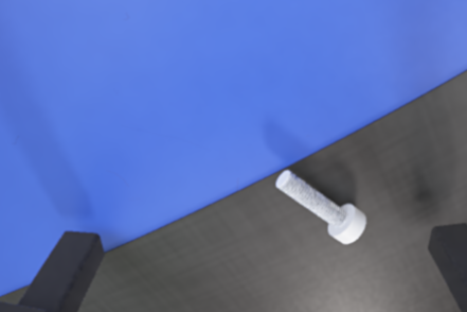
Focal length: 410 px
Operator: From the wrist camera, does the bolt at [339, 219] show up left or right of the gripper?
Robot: Right.
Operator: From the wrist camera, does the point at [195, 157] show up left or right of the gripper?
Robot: Left.
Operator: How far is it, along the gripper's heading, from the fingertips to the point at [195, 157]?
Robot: Approximately 0.7 centimetres.
